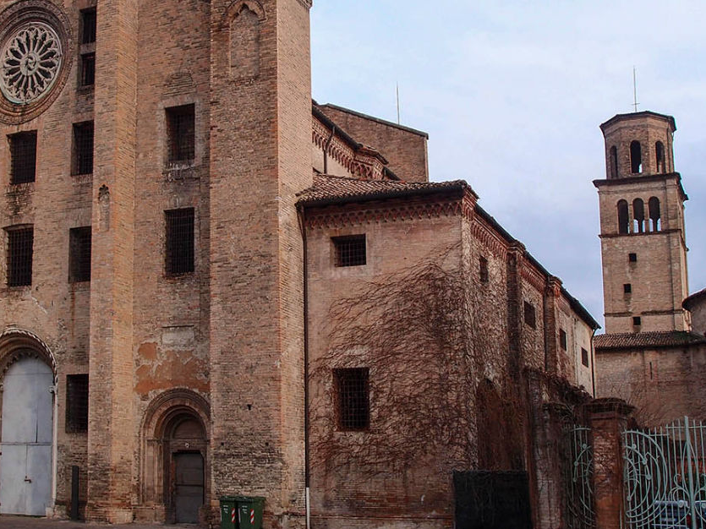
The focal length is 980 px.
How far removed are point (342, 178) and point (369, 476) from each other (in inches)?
328

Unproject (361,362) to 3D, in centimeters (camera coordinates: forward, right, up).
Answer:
(2326, 19, -230)

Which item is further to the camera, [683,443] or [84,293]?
[84,293]

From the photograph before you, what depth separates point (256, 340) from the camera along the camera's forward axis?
2248cm

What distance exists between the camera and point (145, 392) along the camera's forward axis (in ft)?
77.8

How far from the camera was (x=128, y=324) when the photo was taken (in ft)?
78.6

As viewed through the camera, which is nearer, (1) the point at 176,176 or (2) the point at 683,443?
(2) the point at 683,443

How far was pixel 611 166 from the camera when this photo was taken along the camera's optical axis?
212 ft

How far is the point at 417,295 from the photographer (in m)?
23.2

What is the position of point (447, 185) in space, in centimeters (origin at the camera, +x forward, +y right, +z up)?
(2323, 224, 188)

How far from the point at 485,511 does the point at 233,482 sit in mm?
5595

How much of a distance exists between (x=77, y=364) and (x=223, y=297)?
4354 mm

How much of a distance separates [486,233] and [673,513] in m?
10.4

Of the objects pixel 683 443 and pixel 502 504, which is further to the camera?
pixel 502 504

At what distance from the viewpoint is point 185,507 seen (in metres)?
23.7

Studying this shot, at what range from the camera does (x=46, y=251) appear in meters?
25.2

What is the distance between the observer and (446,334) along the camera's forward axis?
74.7 ft

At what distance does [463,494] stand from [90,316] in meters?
9.69

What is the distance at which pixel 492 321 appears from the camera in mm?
25972

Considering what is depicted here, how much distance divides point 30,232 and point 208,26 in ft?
23.8

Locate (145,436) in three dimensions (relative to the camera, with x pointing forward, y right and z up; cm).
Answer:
(2356, -499, -413)

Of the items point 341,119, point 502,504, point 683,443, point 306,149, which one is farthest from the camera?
point 341,119

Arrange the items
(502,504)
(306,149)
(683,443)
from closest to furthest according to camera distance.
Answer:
(683,443)
(502,504)
(306,149)
